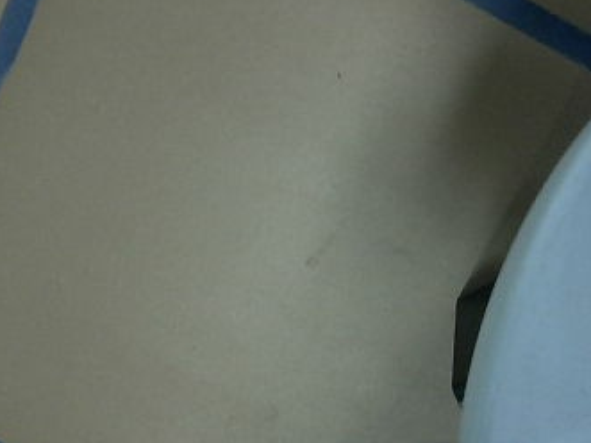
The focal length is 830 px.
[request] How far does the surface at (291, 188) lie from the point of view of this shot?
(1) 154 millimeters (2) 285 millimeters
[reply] (2)
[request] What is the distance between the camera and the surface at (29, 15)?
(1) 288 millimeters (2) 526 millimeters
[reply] (1)
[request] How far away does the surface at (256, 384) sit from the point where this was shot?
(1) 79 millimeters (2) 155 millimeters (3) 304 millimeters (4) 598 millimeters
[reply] (3)
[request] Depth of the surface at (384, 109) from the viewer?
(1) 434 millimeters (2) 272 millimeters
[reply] (2)
